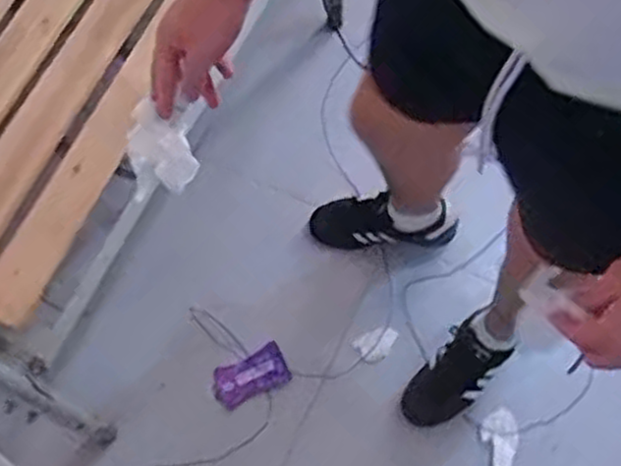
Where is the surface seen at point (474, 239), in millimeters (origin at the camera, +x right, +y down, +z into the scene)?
(319, 12, 1502)

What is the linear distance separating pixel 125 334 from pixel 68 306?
411mm

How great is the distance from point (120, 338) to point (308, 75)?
0.69 meters

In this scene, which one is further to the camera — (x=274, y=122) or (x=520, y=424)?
(x=274, y=122)

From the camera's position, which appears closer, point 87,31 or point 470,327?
point 87,31

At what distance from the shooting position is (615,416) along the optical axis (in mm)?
1378

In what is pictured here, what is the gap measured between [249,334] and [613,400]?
0.67 metres

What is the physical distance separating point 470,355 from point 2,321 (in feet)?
2.60

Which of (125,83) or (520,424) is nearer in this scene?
(125,83)

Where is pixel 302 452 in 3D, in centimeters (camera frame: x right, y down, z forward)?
(-1.5, 39.1, 136.4)

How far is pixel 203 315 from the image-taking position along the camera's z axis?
144.6 centimetres

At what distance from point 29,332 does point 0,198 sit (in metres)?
0.21

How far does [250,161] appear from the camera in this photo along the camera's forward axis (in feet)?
5.25

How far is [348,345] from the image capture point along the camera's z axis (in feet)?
4.71

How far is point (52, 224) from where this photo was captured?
108.7 cm

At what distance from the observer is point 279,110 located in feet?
5.40

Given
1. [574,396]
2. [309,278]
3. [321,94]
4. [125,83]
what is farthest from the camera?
[321,94]

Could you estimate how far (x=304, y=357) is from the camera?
1426 millimetres

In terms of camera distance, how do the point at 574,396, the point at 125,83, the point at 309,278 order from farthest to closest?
the point at 309,278 → the point at 574,396 → the point at 125,83

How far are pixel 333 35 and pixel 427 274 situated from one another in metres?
0.59

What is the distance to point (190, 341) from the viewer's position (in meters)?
1.51

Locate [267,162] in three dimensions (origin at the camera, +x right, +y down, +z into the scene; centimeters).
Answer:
(-8.9, -14.7, 159.7)

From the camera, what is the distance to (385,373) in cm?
140.8
